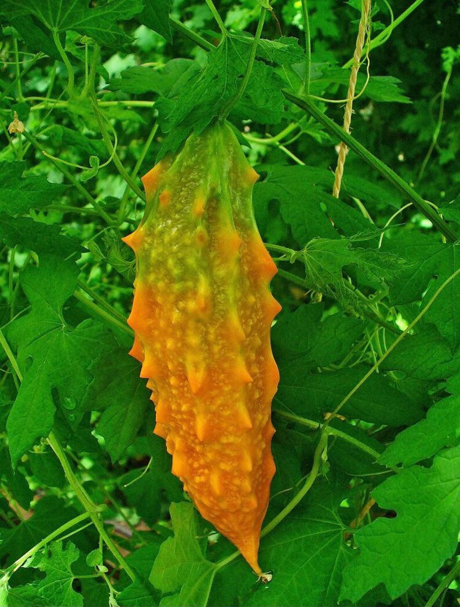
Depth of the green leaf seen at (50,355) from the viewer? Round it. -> 40 centimeters.
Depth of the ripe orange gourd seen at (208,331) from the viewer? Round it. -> 36 centimeters.
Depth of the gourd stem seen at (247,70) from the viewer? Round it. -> 35 centimeters.
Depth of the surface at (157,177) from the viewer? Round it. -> 37 centimeters.
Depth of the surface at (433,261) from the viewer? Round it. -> 39 centimeters.
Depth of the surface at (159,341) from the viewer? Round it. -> 37 centimeters.
